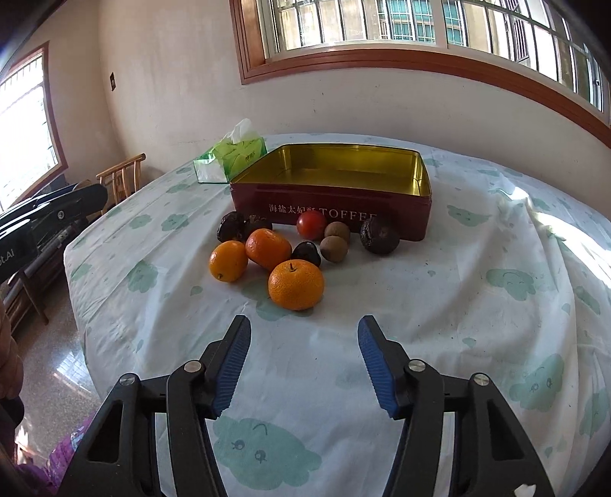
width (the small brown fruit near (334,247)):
2.5 cm.
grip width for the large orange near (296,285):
4.1 cm.
